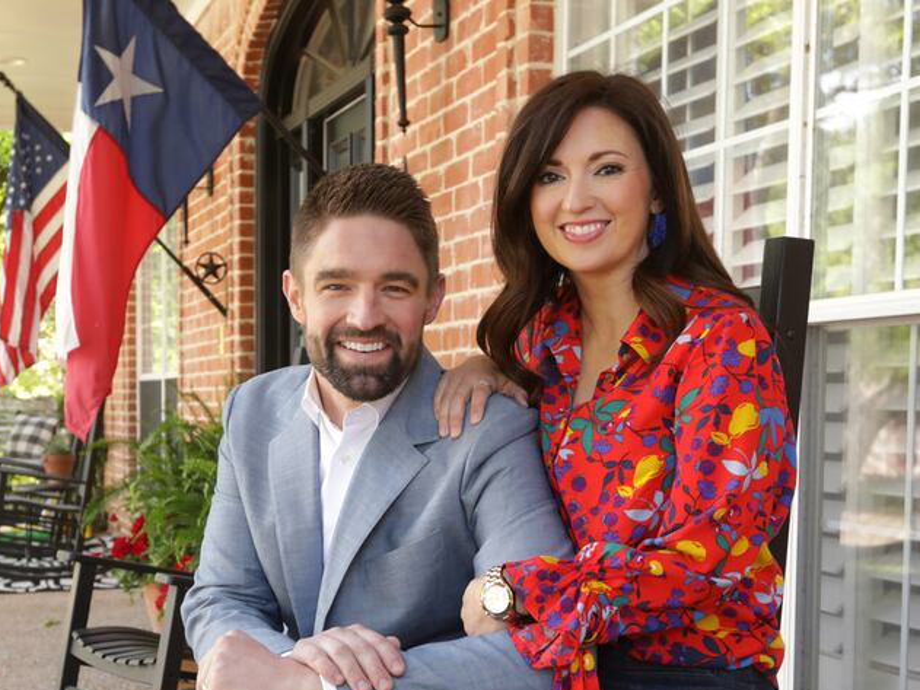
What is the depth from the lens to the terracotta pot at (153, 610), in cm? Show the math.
Opposite edges: (160, 583), (153, 631)
Real size across the line of sight: about 18.3 cm
Size in the image = sqrt((160 - 153)^2 + (631 - 583)^2) = 49 px
Focal length: about 1210 px
Depth = focal length * real size / size in the image = 1210 * 18.3 / 49 = 451.9 cm
